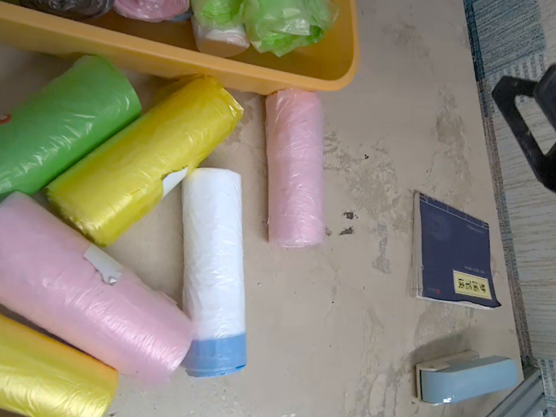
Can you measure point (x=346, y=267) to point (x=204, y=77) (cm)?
22
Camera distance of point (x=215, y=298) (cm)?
29
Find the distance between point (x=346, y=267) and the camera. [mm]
417
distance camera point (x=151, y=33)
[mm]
333
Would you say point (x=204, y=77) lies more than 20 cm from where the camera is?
yes
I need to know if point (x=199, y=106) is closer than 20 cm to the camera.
no
